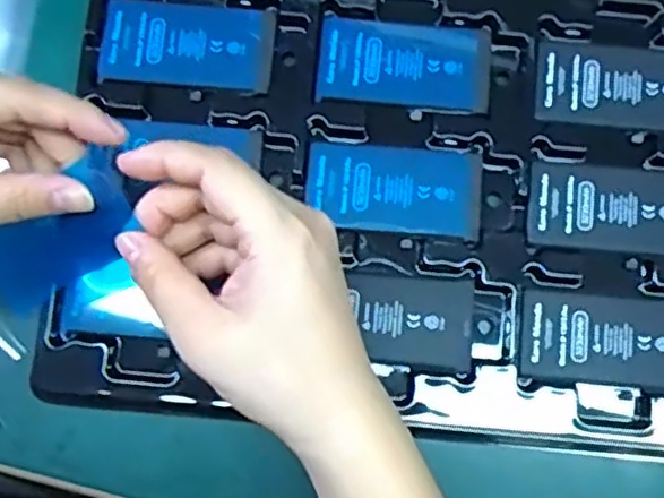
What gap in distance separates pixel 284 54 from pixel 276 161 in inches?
2.18

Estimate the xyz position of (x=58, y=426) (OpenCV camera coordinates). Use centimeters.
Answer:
(-13.0, 8.4, 36.0)

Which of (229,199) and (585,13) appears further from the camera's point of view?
(585,13)

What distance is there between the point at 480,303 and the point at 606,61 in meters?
0.14

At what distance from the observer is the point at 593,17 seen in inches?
14.85

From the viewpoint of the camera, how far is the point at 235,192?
0.28 meters

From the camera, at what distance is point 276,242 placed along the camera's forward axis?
27.4 cm

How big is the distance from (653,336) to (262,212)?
0.660 ft

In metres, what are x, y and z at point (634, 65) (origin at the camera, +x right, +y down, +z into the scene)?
(0.150, -0.091, 0.374)

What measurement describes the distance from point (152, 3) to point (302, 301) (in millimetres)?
193

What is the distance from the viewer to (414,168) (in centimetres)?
37.0

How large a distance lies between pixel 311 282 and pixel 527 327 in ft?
0.42

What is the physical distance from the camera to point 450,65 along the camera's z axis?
37.5cm

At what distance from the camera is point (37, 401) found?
0.36 m

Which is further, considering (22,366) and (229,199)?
(22,366)

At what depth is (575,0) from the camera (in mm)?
376

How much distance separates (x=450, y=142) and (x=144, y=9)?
167 mm

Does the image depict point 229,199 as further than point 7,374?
No

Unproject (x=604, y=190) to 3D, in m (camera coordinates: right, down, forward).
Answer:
(0.132, -0.028, 0.366)

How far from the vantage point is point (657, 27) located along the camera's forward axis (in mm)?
375

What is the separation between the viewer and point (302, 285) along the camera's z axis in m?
0.28
